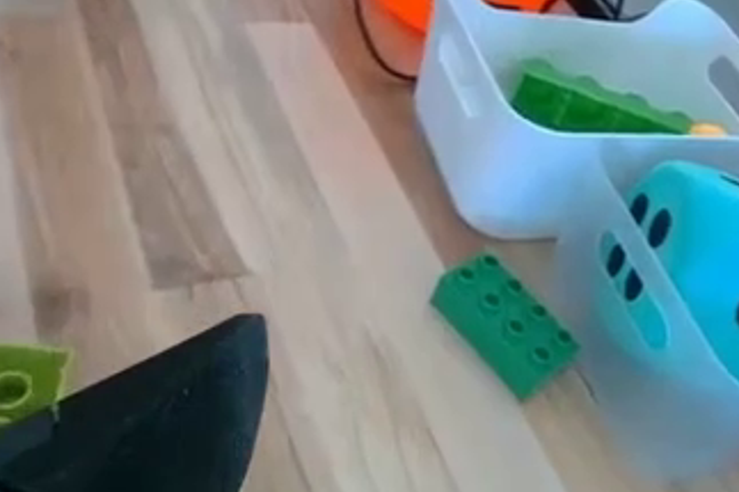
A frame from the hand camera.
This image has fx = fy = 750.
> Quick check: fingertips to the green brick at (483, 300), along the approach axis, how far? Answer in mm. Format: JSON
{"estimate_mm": 200}
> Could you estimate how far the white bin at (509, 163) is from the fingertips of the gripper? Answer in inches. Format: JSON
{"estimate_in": 9.6}
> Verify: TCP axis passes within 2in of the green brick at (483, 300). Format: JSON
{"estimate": false}
